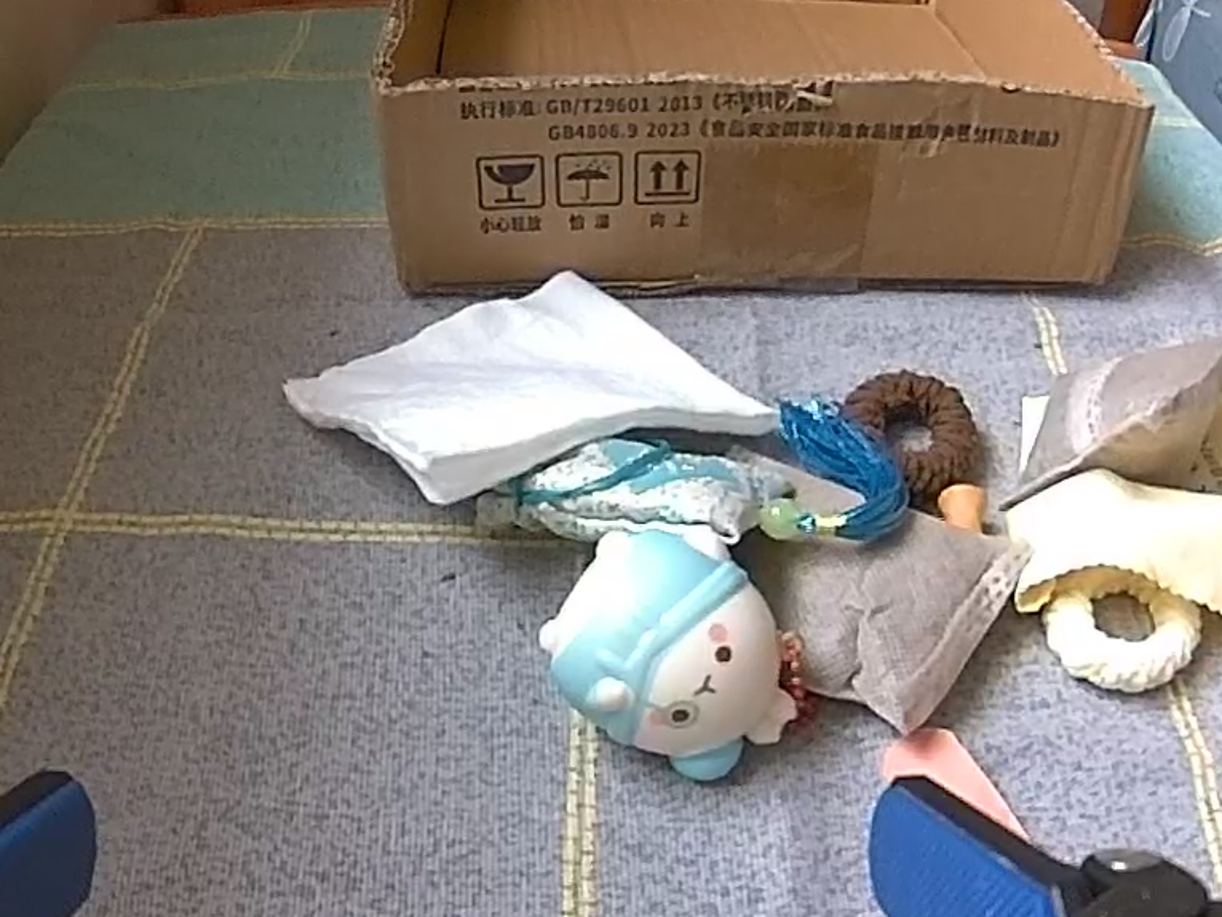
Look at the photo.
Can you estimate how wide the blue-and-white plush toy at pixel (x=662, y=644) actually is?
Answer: 4 cm wide.
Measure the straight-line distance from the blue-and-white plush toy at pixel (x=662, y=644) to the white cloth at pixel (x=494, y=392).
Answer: Estimated: 10 cm.
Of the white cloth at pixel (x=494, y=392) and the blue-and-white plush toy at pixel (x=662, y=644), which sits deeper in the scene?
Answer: Probably the white cloth.
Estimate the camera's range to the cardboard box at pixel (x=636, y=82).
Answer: Roughly 33 cm from the viewpoint.
